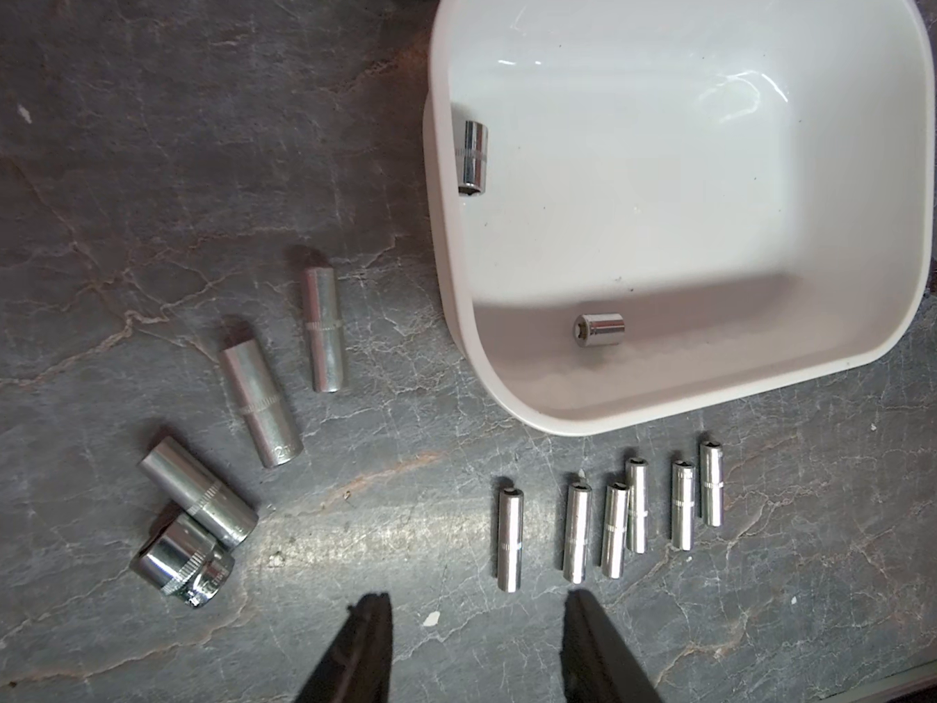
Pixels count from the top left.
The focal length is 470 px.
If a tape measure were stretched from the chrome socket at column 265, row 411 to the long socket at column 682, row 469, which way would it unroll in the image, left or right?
right
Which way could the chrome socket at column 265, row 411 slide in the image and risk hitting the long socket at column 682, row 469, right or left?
right
